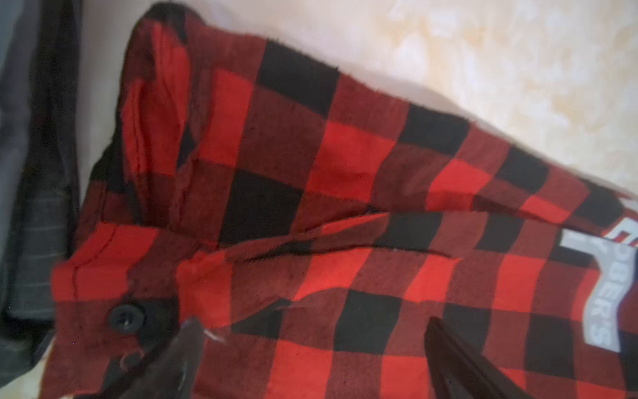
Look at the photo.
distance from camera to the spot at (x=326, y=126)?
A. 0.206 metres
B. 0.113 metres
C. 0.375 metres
B. 0.113 metres
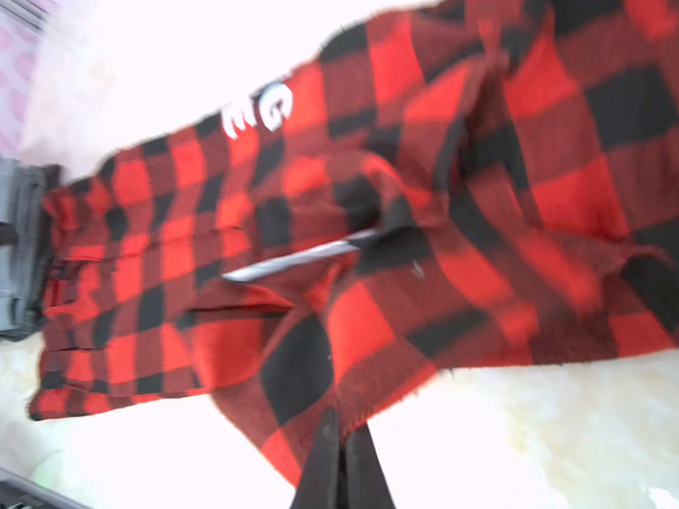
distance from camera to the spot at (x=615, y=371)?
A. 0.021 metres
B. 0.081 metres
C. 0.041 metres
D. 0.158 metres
D. 0.158 metres
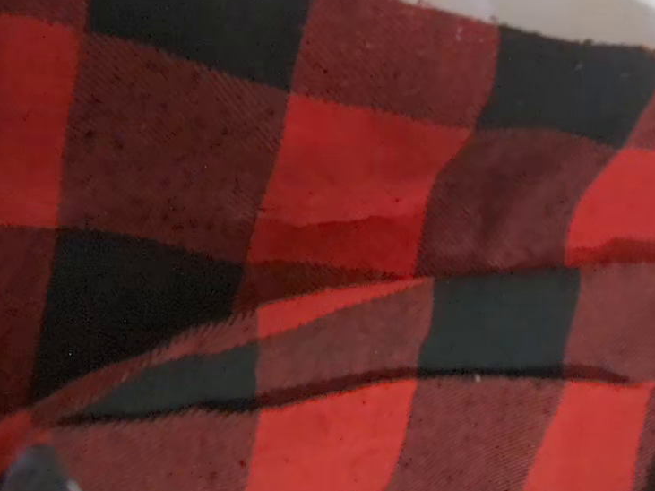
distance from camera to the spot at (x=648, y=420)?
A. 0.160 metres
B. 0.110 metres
A. 0.160 metres
